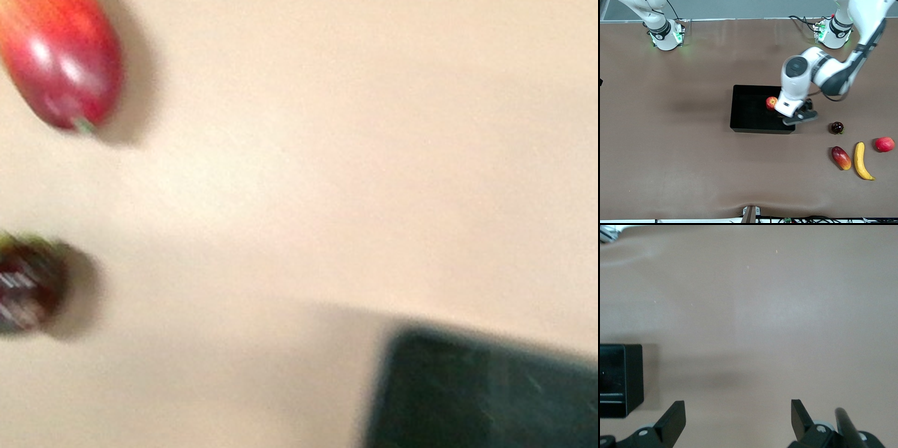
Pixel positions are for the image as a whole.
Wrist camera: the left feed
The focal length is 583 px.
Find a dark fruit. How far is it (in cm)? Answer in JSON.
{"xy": [9, 285], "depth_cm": 33.3}
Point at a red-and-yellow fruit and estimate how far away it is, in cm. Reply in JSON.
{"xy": [54, 27], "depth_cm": 31.8}
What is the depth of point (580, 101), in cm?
32.6
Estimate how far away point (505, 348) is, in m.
0.336
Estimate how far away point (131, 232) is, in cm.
37.2
